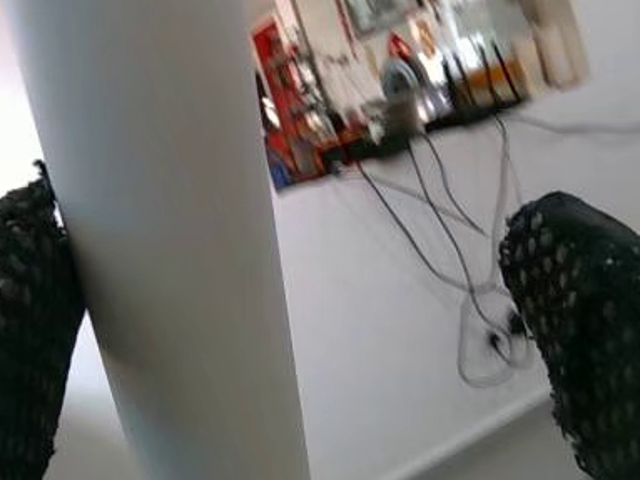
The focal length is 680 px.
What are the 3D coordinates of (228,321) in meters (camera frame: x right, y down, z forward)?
(-0.013, 0.011, 0.093)

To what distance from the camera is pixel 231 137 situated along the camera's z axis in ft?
0.284

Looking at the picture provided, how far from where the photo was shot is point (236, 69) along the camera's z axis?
0.087m

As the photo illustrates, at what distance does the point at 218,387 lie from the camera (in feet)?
0.316

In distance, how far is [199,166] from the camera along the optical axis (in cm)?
8.4

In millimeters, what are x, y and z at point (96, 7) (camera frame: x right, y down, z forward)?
(-28, -29, 80)

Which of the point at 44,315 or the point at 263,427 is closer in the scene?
the point at 44,315

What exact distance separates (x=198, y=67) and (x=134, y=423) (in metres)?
0.055

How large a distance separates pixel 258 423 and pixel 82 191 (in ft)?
0.143

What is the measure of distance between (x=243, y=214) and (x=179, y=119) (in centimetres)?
1.5

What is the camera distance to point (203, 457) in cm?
10.0

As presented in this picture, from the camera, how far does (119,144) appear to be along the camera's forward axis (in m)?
0.084

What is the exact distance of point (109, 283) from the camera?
88 millimetres

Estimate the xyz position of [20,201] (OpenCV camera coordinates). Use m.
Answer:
(-0.039, -0.005, 0.086)

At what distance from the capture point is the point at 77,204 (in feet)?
0.279

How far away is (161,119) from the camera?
8.3cm

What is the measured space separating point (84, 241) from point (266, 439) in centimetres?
4.3

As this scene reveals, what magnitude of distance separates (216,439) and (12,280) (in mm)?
40
